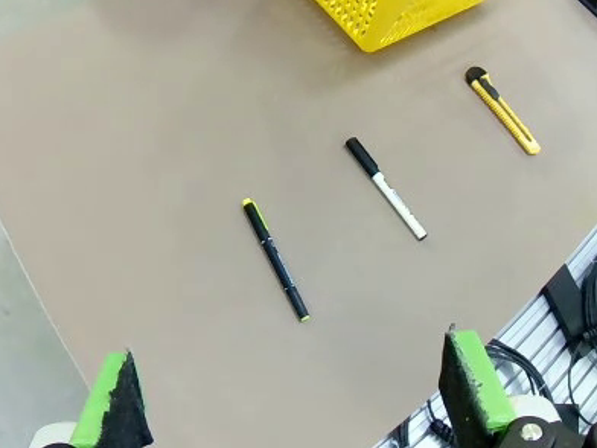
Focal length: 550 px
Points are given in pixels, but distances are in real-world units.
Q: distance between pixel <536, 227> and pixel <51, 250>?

~0.553 meters

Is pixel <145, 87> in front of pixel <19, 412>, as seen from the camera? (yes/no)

Yes.

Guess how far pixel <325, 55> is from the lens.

0.661 meters from the camera.

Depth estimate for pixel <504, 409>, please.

Roughly 0.107 meters.

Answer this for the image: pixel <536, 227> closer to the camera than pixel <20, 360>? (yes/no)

Yes.

